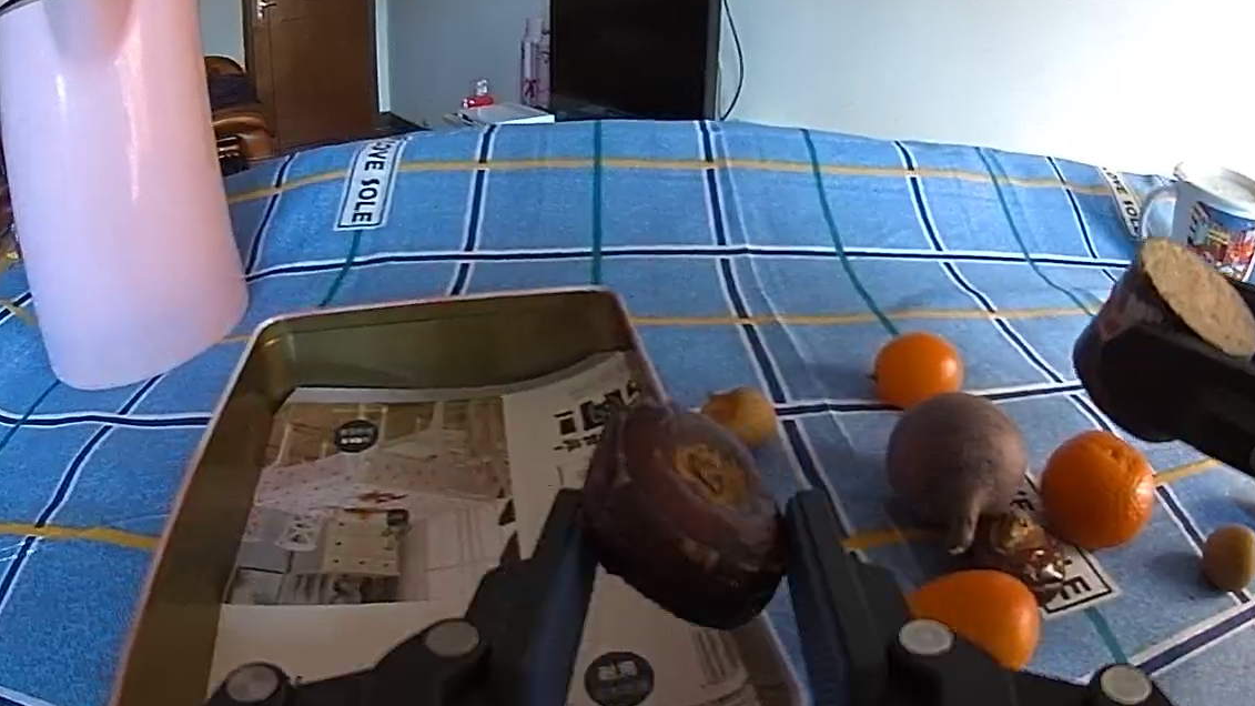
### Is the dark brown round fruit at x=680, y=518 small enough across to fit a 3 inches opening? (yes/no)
Yes

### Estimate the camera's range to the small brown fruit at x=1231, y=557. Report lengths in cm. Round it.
18 centimetres

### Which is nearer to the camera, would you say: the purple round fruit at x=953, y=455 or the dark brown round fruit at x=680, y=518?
The dark brown round fruit

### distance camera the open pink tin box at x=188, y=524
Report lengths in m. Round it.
0.15 metres

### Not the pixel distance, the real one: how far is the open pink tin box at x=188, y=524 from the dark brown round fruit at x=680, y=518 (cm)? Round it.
15 centimetres

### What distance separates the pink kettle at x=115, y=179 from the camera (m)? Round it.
0.23 metres

